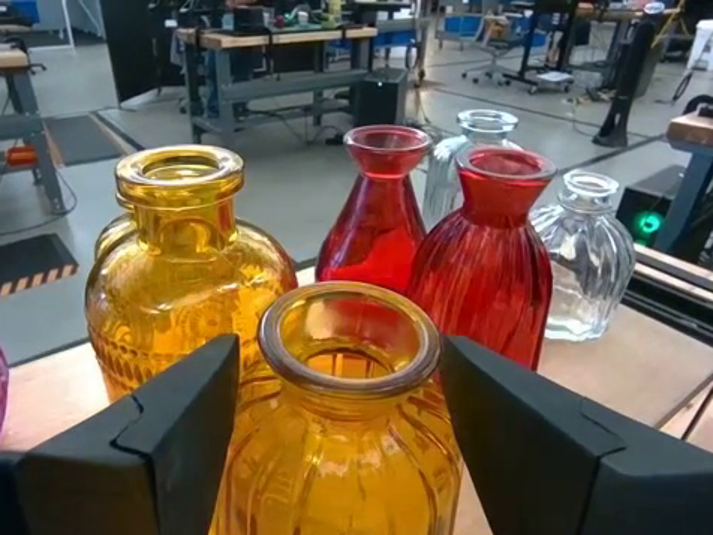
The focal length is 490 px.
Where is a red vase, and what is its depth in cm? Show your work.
Pixel: (478, 286)
Edge pixels: (426, 239), (548, 264)
Size in pixels = √((548 - 426)² + (264 - 239)²) = 125 px
Real size ≈ 4.9 cm
Distance = focal length · real size / size in pixels = 490 · 4.9 / 125 = 19.2 cm
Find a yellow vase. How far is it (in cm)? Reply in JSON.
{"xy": [189, 276], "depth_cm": 13.2}
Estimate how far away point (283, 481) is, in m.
0.095
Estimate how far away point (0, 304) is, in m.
2.051
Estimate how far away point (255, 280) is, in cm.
13.8
